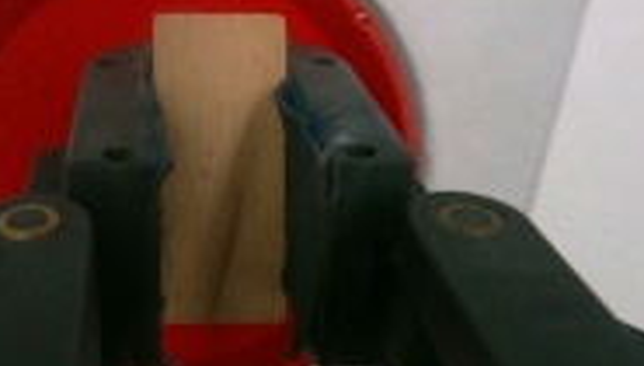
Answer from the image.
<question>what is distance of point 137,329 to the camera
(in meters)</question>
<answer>~0.081 meters</answer>
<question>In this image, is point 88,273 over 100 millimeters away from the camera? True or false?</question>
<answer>false</answer>
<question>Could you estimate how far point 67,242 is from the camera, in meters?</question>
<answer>~0.070 meters</answer>
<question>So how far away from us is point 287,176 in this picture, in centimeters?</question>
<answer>~9.6 centimeters</answer>
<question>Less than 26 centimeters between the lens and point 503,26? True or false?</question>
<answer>true</answer>
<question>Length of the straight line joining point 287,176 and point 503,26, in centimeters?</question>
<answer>~5.5 centimeters</answer>
